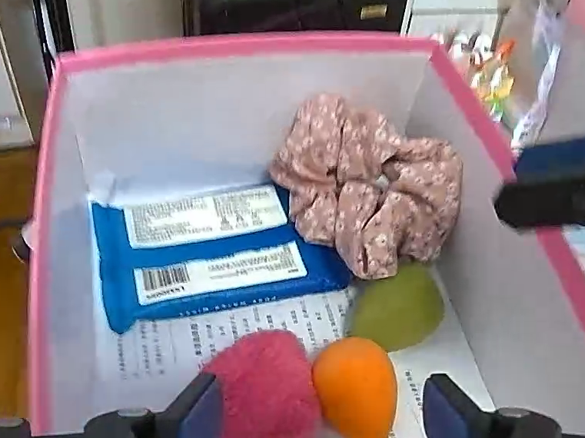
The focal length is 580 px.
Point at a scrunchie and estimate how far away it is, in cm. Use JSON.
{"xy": [368, 182], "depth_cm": 30.1}
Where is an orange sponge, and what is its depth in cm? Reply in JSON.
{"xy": [354, 389], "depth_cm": 25.4}
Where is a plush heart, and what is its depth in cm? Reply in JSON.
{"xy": [269, 389], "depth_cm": 24.5}
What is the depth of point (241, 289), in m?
0.299
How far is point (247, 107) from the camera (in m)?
0.306
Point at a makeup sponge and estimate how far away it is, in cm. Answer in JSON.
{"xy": [400, 296], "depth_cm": 28.3}
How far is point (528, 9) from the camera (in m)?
1.162
